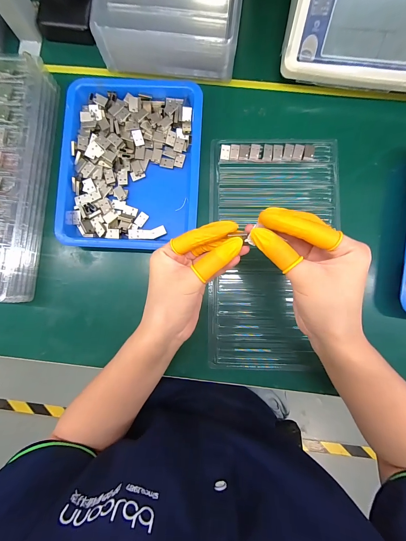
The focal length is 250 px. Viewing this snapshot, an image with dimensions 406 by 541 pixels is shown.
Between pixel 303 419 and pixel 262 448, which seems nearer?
pixel 262 448

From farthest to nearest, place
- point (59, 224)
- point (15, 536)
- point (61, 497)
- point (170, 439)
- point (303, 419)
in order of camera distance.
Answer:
point (303, 419) > point (59, 224) > point (170, 439) > point (61, 497) > point (15, 536)

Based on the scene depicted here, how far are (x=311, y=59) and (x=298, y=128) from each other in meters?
0.075

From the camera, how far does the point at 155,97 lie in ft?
1.060

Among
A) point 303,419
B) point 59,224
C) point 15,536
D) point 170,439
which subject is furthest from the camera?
point 303,419

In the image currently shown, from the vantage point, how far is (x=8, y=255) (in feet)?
0.925

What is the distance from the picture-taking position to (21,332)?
31.4 centimetres

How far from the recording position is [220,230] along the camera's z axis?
225mm

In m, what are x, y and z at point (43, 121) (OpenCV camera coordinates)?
(-0.207, -0.193, 0.317)

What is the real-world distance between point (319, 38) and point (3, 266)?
449 millimetres

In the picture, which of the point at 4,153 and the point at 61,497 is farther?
the point at 4,153

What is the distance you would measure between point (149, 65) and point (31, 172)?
8.68 inches

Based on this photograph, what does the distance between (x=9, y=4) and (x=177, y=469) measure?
551 mm

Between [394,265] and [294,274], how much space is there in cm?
19.2

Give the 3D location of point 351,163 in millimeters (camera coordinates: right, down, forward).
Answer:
(196, -143, 335)

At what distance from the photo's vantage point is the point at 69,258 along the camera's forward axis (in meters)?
0.326

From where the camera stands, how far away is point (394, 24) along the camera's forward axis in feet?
0.929

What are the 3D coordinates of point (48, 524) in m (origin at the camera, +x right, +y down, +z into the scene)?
(-0.112, 0.183, 0.180)

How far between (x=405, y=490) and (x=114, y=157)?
0.463 meters

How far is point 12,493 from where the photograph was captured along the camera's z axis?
21.4 cm

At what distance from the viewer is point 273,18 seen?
360mm

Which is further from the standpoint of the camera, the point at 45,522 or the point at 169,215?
the point at 169,215

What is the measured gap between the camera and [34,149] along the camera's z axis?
30.8 cm
